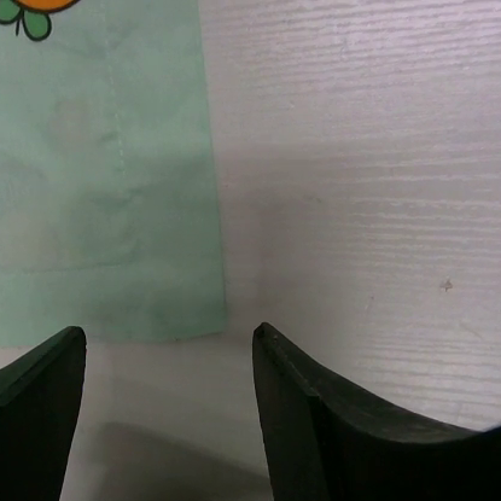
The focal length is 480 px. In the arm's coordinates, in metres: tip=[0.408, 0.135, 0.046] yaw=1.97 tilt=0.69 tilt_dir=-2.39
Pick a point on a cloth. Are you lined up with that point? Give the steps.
Cloth: pixel (4, 144)
Where the gripper would land, going straight down: (179, 320)
Error right in the picture ≈ -0.058 m
Error up in the picture ≈ 0.058 m
Picture right, in the arm's axes = (cos(yaw), sin(yaw)) = (cos(1.97), sin(1.97)) = (-0.389, 0.921)
Picture up, in the arm's axes = (-sin(yaw), cos(yaw)) = (-0.921, -0.389)
Move = error right × picture right + error up × picture up = -0.058 × (-0.389, 0.921) + 0.058 × (-0.921, -0.389) = (-0.031, -0.076) m
New position = tip + move = (0.408, 0.135) + (-0.031, -0.076) = (0.377, 0.059) m
Length of the move = √((-0.031)² + (-0.076)²) = 0.082 m
Lined up (within 0.02 m)? 0.082 ≥ 0.02, so no
